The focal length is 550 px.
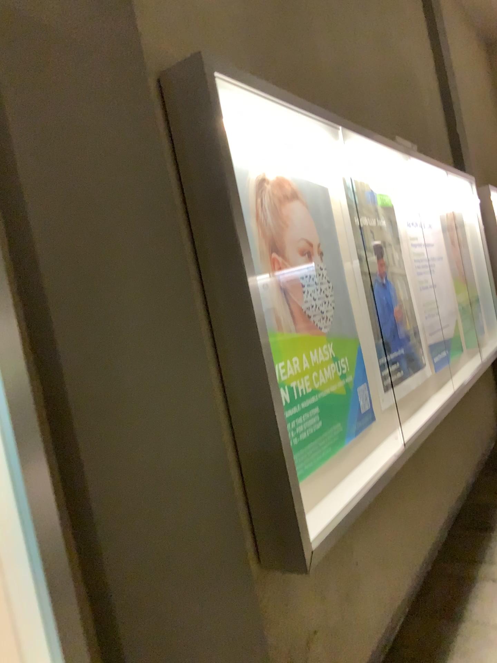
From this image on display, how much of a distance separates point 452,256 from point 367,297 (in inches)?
74.7

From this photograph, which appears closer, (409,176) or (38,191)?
(38,191)

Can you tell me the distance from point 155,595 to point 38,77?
3.67 ft

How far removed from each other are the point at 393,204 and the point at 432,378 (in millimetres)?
1056

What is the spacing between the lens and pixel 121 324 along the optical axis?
123cm

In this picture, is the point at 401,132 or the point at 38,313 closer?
the point at 38,313

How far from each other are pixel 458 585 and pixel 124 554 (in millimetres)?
2102

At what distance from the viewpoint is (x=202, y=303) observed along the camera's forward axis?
1.60m

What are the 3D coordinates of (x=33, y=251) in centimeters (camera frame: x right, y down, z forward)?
(-42, -14, 109)

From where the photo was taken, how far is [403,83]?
408 cm

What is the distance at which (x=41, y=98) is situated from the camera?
1134 millimetres

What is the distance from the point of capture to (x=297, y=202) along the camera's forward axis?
215 cm

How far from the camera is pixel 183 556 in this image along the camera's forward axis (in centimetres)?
127

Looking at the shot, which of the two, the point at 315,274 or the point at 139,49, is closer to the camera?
the point at 139,49

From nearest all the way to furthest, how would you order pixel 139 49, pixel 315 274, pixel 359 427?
1. pixel 139 49
2. pixel 315 274
3. pixel 359 427

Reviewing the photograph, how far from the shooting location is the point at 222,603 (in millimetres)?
1359

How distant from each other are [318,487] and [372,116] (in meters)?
2.37

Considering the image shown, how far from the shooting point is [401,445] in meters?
2.51

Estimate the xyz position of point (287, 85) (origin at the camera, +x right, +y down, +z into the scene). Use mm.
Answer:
(170, -1011, 2330)

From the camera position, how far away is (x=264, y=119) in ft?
6.23

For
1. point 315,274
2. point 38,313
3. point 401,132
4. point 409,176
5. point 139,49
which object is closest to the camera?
point 38,313

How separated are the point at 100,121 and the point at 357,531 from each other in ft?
5.77

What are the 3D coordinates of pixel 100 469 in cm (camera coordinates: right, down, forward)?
(-30, 29, 112)
